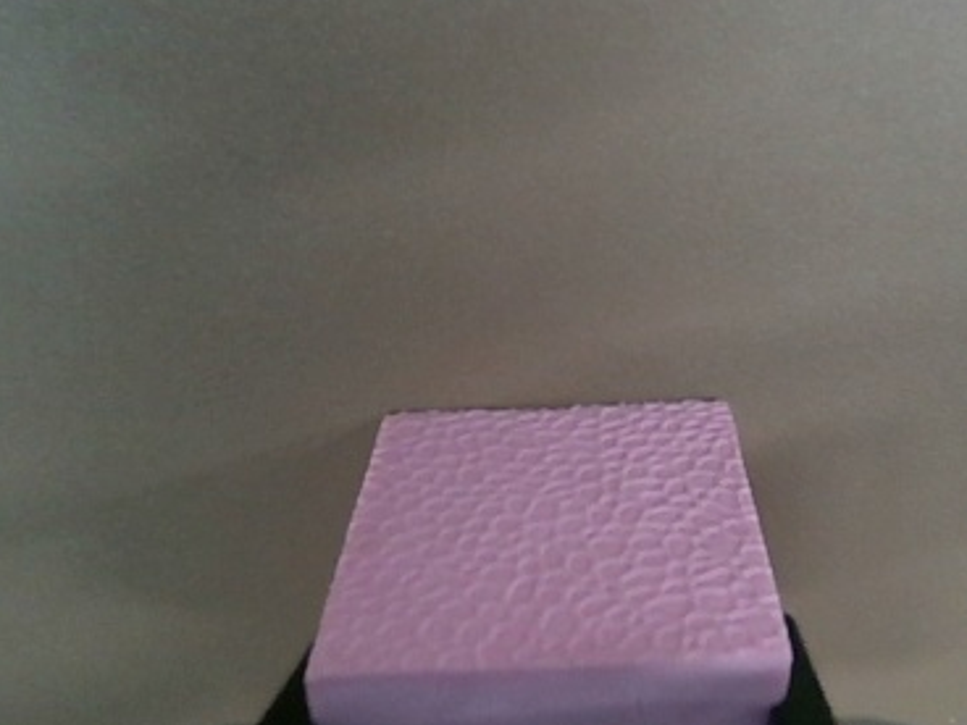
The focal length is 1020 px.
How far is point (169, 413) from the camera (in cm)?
17.1
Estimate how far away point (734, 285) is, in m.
0.167
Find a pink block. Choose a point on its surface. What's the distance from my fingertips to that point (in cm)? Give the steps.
Where the fingertips would meet: at (561, 655), depth: about 16.4 cm
Pink block: at (550, 663), depth: about 12.1 cm
Forward = object depth - fingertip depth = 12.1 - 16.4 = -4.3 cm
Right of the fingertips: about 0.1 cm
Down from the fingertips: about -1.5 cm
Distance = sqrt(forward^2 + right^2 + down^2) = sqrt((-4.3)^2 + 0.1^2 + (-1.5)^2) = 4.6 cm
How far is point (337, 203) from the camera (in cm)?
15.8
